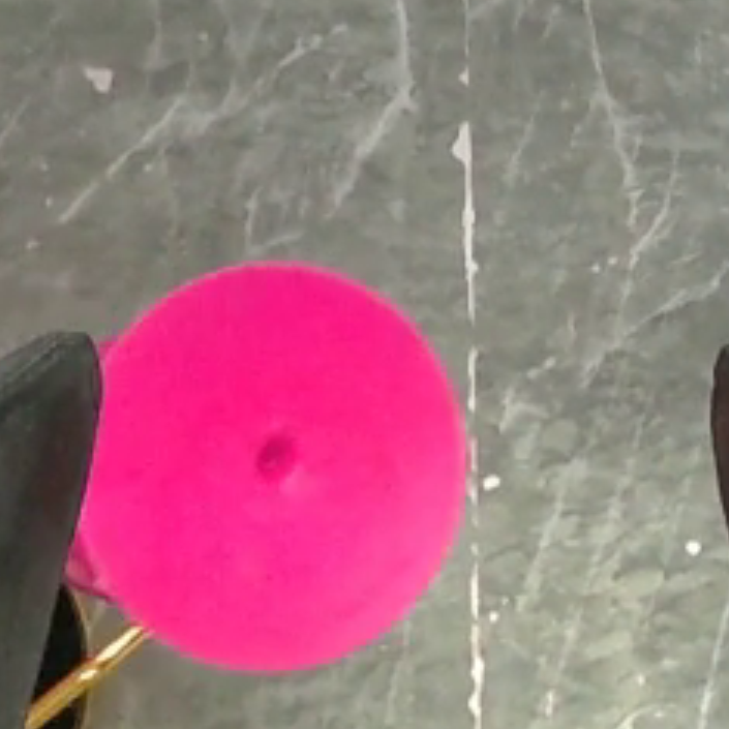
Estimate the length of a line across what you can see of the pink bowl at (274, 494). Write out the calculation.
Actual size ≈ 7.3 cm
Edge pixels: (245, 667), (309, 269)
Size in the image = √((309 - 245)² + (667 - 269)²) = 403 px
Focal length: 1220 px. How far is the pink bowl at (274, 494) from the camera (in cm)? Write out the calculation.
Depth = focal length · actual size / size in the image = 1220 · 7.3 / 403 = 22.1 cm
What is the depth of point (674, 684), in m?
0.577
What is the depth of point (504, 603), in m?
0.558
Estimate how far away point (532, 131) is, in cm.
62.1
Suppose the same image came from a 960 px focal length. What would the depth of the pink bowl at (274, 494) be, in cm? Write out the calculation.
Depth = focal length · actual size / size in the image = 960 · 7.3 / 403 = 17.4 cm
